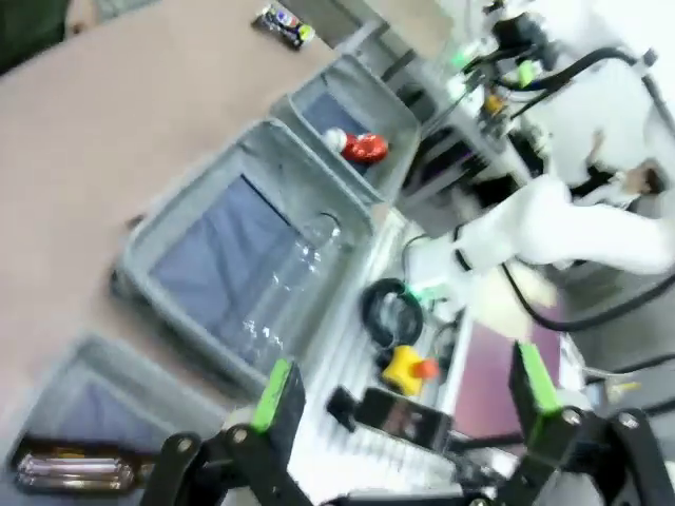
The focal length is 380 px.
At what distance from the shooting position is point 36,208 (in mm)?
321

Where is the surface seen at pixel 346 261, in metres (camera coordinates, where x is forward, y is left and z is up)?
(0.507, -0.012, -0.004)

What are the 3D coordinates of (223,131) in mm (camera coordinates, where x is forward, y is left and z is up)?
(529, 170, 189)

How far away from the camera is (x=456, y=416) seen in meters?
0.772

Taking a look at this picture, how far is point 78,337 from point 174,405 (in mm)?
109

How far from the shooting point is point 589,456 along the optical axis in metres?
0.083

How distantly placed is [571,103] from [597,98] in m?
0.220

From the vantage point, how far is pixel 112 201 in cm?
38.6

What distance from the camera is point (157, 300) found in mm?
288

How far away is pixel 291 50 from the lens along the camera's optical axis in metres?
0.719

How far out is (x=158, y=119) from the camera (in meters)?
0.463

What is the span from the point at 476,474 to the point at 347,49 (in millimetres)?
1722

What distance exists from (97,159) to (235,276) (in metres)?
0.227

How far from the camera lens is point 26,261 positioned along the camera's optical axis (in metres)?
0.299

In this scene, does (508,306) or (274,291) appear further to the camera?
(508,306)

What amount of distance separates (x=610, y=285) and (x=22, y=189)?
11.125ft

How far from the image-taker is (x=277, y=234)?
0.511m

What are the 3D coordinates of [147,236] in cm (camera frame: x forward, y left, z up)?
(32.9, 17.9, 2.1)

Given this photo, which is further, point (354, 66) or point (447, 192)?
point (447, 192)

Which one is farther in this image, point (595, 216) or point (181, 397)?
point (595, 216)

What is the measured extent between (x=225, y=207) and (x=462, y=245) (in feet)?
1.699

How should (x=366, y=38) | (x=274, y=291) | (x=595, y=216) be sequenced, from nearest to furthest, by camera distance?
(x=274, y=291)
(x=595, y=216)
(x=366, y=38)

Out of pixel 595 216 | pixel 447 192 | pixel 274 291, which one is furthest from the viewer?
pixel 447 192
